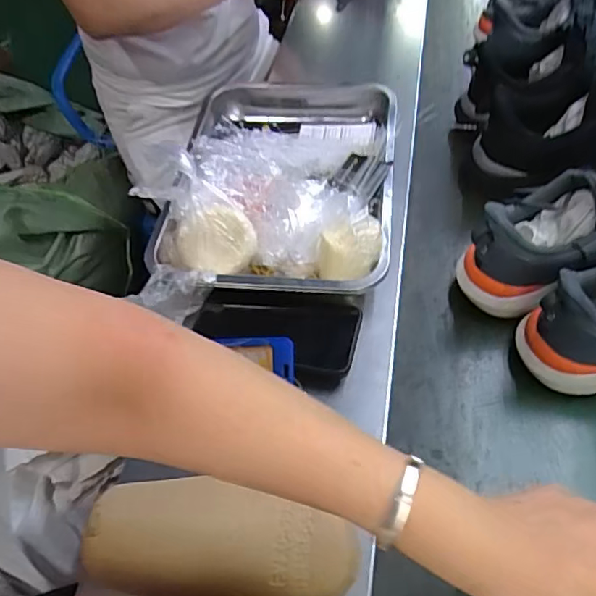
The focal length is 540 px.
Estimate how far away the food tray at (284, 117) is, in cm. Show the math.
Edge pixels: (150, 234), (392, 232)
Real span ≈ 28.9 cm
Span in the image = √((392 - 150)² + (234 - 232)²) = 242 px
Depth = focal length × real span / span in the image = 540 × 28.9 / 242 = 64.5 cm
